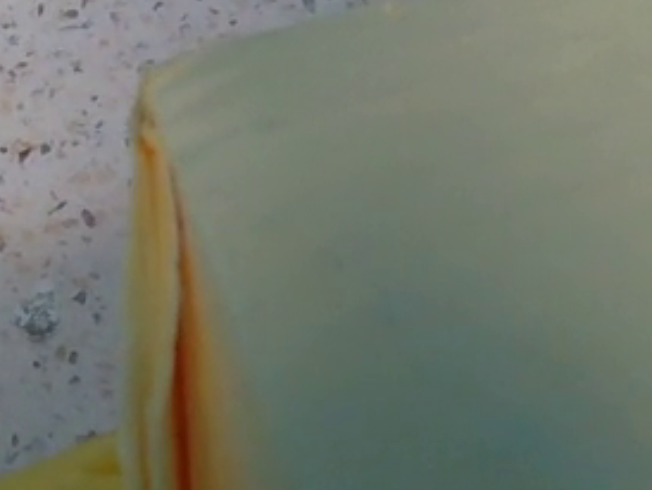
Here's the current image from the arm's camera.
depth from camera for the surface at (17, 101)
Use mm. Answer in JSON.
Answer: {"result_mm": 174}
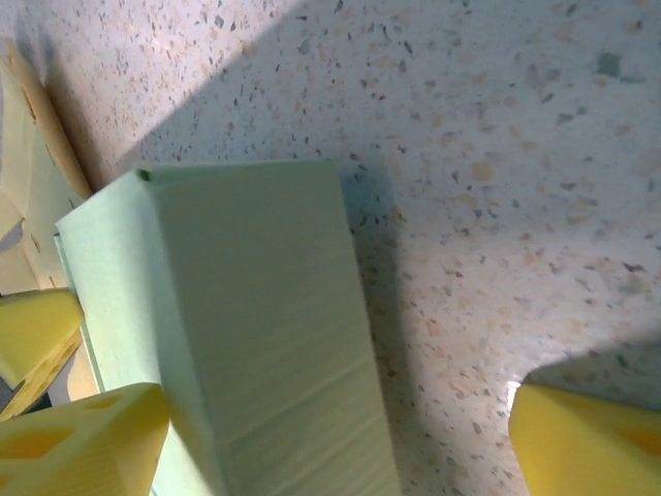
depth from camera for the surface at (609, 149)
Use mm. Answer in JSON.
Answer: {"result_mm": 68}
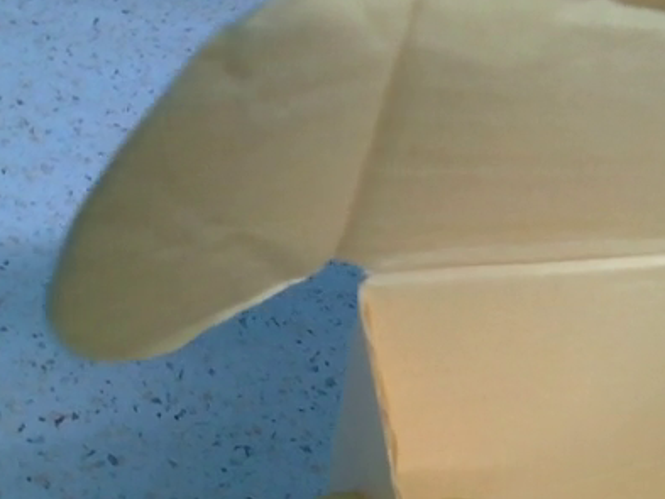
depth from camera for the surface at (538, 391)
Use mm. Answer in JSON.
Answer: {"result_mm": 106}
